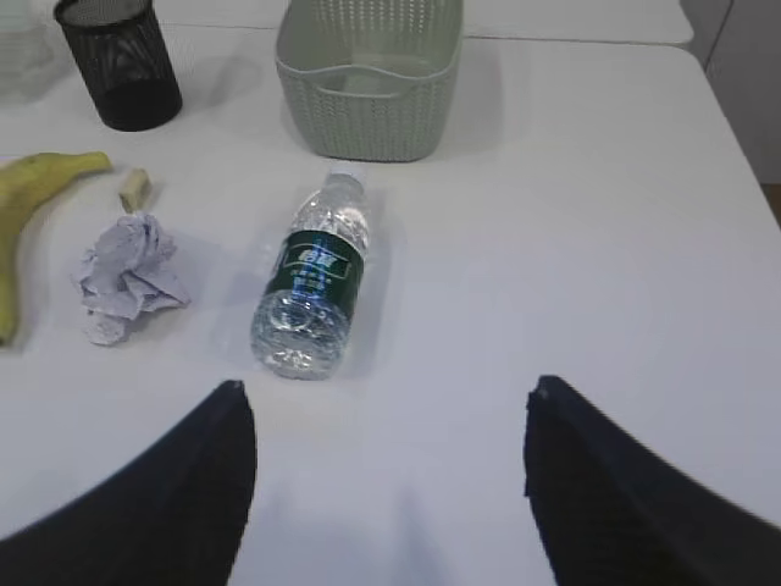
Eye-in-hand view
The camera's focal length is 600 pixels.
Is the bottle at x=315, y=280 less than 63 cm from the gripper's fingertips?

yes

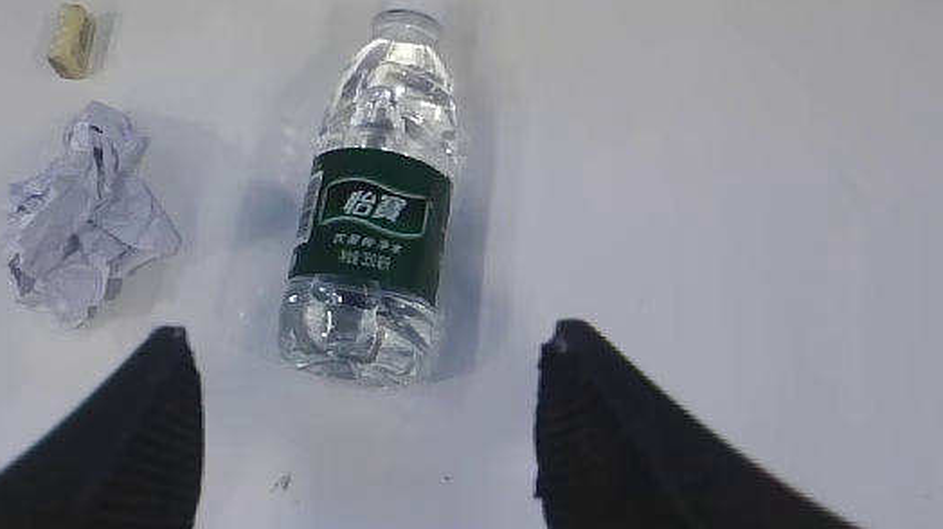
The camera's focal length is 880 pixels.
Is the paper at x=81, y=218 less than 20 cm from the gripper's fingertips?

no

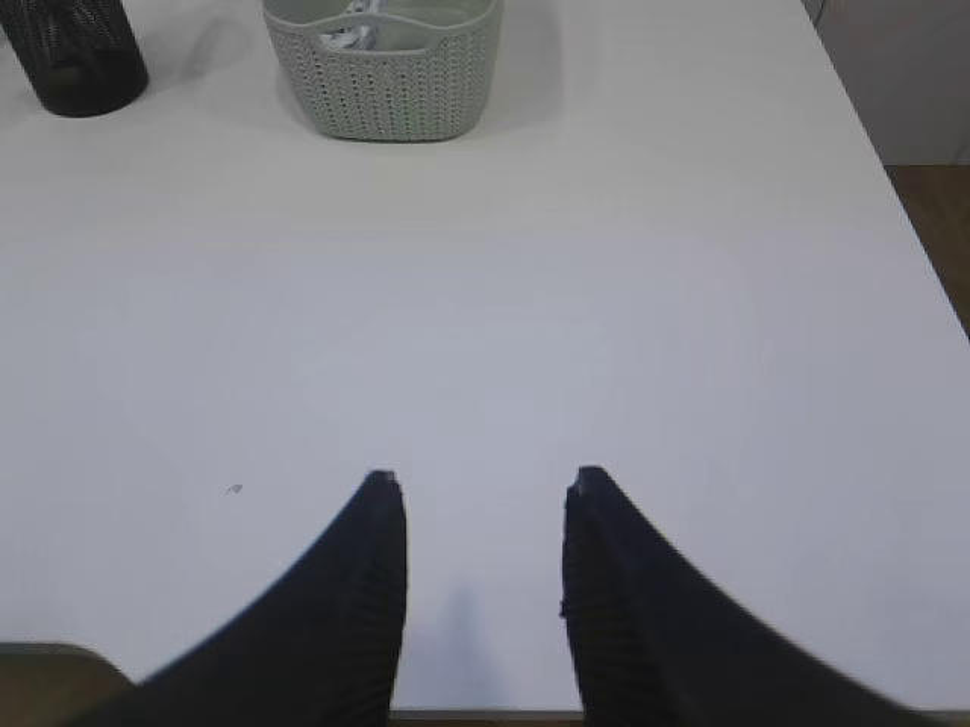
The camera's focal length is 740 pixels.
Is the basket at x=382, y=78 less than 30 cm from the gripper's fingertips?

no

